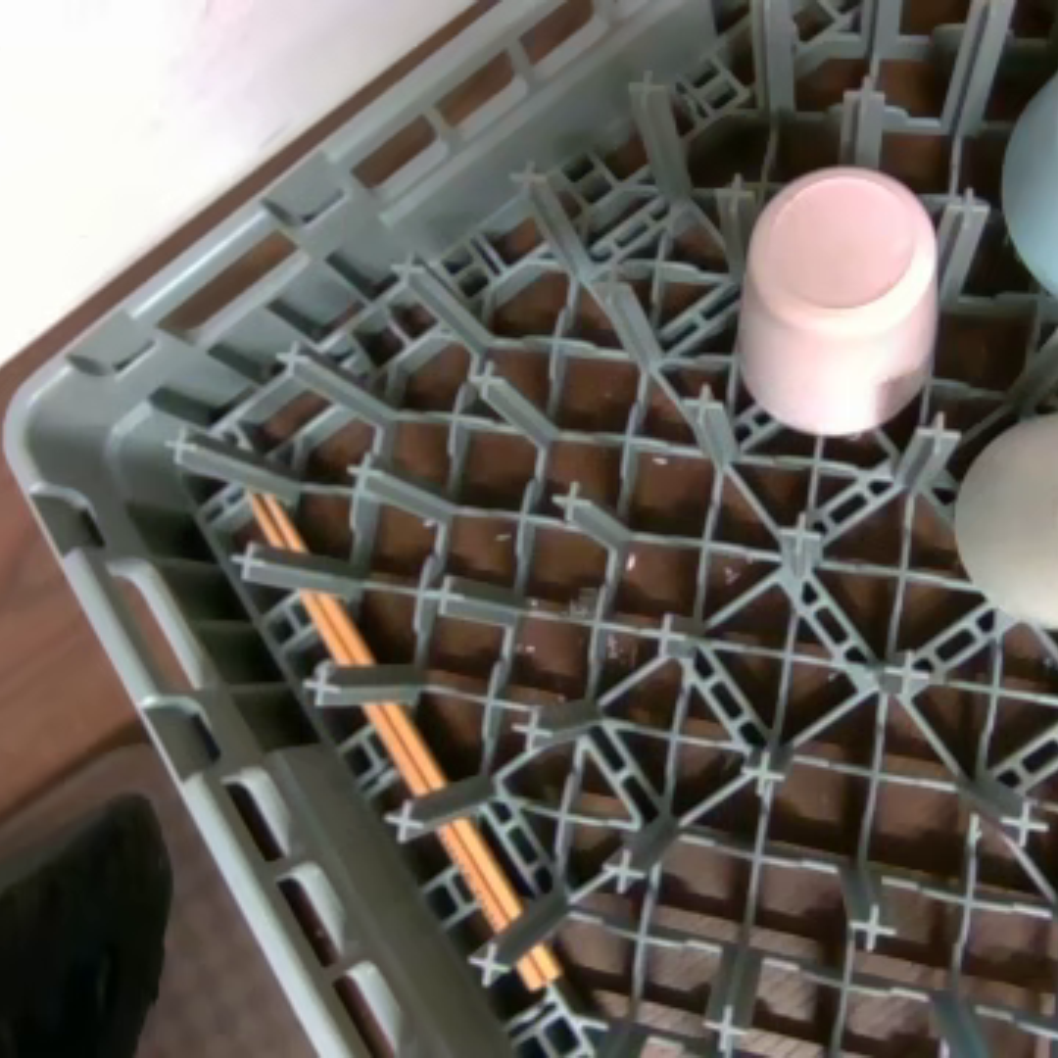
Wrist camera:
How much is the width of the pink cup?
5.9 cm
